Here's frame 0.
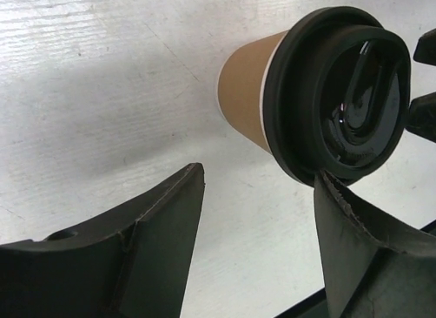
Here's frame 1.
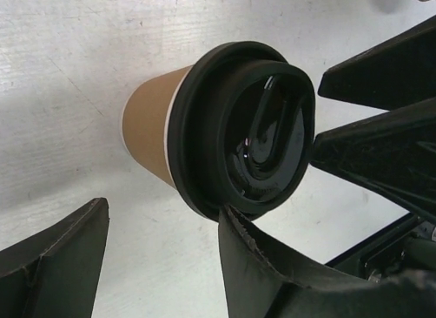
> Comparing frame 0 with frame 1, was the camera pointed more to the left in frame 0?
yes
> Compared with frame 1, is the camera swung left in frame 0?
yes
